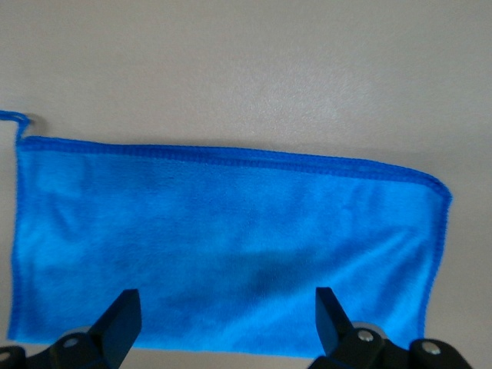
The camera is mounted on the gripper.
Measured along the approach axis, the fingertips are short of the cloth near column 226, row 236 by 4.5cm.
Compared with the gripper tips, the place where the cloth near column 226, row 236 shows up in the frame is higher.
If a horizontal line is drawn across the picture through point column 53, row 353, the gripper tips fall above it.
